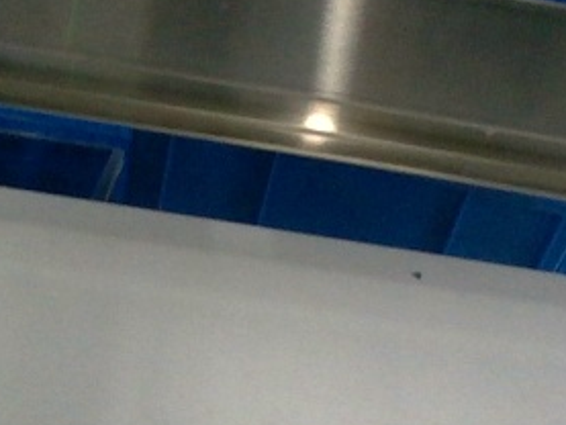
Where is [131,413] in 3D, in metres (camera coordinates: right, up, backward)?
(-0.074, -0.098, -0.391)

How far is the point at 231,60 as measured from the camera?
1.396 feet

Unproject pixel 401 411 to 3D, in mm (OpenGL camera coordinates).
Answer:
(62, -105, -428)

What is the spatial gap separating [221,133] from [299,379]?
0.137 meters

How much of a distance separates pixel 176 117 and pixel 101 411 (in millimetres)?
161

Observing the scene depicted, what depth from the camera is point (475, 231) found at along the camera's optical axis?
81.9cm

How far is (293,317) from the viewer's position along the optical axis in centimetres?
47.2

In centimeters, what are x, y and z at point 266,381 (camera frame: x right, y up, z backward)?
(-0.9, -8.8, -42.6)

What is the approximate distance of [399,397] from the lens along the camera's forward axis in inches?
17.18

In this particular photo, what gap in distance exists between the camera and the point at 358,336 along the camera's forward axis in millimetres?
470

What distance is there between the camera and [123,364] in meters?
0.417

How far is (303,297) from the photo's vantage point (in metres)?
0.488

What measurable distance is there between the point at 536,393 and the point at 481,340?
0.149 ft

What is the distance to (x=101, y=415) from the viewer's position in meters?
0.386

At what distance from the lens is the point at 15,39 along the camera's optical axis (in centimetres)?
42.8

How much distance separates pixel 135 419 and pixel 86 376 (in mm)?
37
